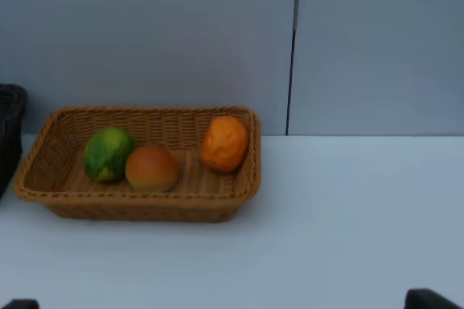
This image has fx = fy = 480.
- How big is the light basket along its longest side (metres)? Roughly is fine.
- It's about 0.29m long.
